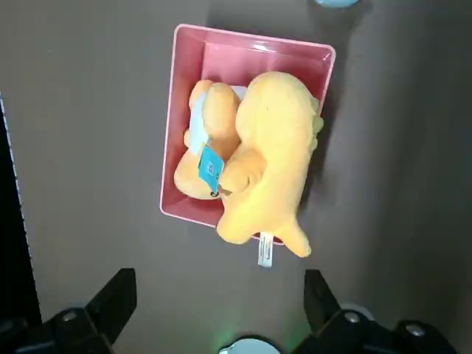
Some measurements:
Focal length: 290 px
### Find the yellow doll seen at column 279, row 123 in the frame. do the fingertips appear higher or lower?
Lower.

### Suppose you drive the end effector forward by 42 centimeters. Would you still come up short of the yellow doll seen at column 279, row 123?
No.

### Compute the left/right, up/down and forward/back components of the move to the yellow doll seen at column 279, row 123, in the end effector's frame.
5.9 centimeters to the right, then 9.7 centimeters up, then 23.2 centimeters forward.

